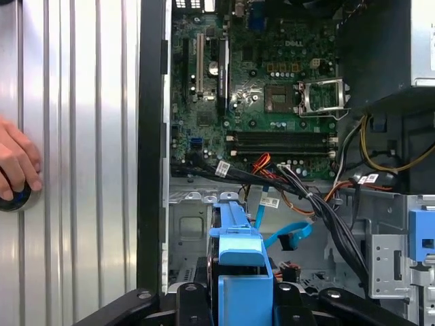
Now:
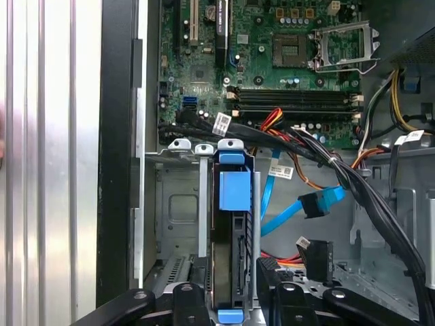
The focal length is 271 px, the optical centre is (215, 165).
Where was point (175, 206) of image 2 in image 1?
[184, 226]
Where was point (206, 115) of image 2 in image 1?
[209, 153]
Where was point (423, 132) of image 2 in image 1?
[377, 176]
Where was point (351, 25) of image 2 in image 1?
[328, 79]
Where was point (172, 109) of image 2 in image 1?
[181, 147]
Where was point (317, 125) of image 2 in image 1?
[300, 162]
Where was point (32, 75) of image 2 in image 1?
[65, 117]
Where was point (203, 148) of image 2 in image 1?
[209, 198]
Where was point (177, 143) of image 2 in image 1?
[191, 195]
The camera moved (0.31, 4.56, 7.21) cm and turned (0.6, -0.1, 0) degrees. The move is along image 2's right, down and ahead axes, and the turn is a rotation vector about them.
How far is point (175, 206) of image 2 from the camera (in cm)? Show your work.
In image 1: (184, 226)
Lens distortion: small
Without the rotation = (184, 226) rotated by (-0.6, 0.1, 0) degrees = (184, 229)
Parallax in y = 229 - 206 = 23 px
Pixels from centre = 229 - 165 = 64 px
Depth = (focal length · move down - pixels from centre · move ahead) / parallax = (271 · 4.56 - 64 · 7.21) / 23 = (1235.76 - 461.44) / 23 = 774.32 / 23 = 33.7 cm
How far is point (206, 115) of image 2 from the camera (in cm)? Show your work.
In image 1: (209, 153)
Lens distortion: small
Without the rotation = (209, 153) rotated by (-0.6, 0.1, 0) degrees = (209, 156)
Parallax in y = 156 - 115 = 41 px
Pixels from centre = 156 - 165 = -9 px
Depth = (focal length · move down - pixels from centre · move ahead) / parallax = (271 · 4.56 - (-9) · 7.21) / 41 = (1235.76 - (-64.89)) / 41 = 1300.65 / 41 = 31.7 cm
